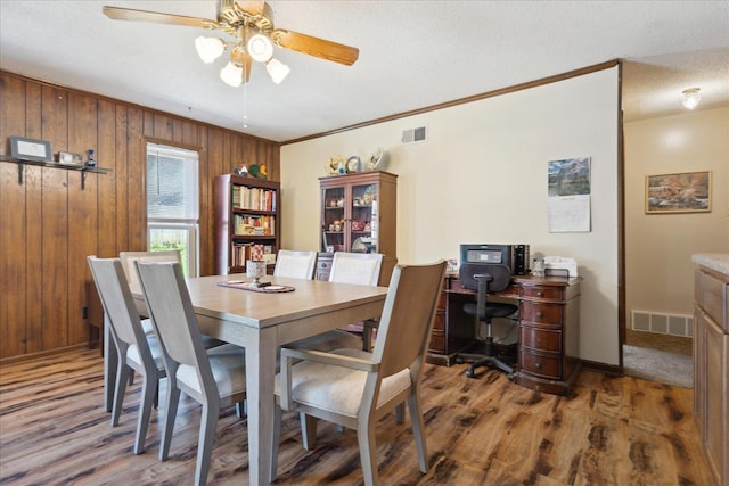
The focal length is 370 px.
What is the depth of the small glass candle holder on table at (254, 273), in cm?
223.0
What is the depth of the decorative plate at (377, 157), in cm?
409.0
